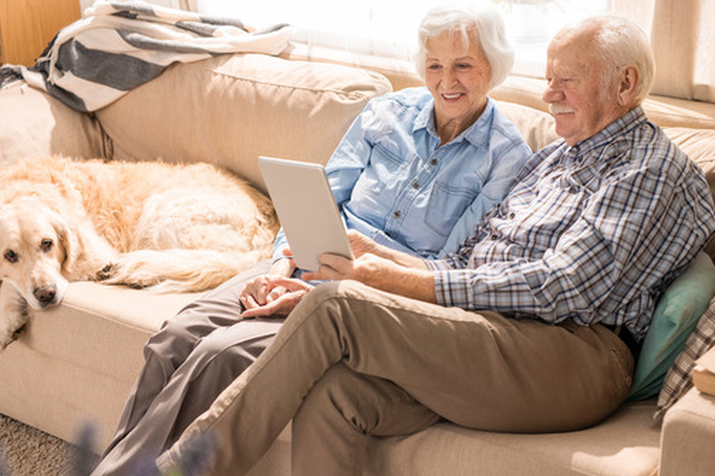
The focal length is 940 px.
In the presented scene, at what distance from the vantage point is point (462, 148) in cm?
226

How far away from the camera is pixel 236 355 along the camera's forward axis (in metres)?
1.96

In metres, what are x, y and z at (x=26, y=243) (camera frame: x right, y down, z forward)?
(-0.85, 0.01, 2.40)

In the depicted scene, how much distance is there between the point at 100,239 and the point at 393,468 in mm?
1158

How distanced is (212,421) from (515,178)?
0.91m

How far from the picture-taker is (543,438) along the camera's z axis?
1764 millimetres

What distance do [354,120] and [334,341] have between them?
102cm

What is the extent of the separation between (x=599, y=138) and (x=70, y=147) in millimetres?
1767

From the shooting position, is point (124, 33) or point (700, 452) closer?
point (700, 452)

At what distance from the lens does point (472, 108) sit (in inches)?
89.6

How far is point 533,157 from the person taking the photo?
2188mm

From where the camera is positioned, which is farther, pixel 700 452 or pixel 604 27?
pixel 604 27

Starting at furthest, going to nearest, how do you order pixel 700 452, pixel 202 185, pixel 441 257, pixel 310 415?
1. pixel 202 185
2. pixel 441 257
3. pixel 310 415
4. pixel 700 452

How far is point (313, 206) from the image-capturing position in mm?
1945

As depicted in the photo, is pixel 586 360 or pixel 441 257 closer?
pixel 586 360

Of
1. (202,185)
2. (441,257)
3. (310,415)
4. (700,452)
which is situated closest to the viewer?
(700,452)

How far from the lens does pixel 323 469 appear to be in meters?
1.78

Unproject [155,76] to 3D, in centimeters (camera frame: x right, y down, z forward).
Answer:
(-64, -52, 300)

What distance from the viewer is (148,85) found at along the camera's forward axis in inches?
118

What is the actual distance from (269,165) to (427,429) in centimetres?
62

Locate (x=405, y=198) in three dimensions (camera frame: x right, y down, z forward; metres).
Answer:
(0.12, -0.10, 2.27)

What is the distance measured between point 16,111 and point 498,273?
5.79 feet

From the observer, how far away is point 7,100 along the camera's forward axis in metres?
2.98
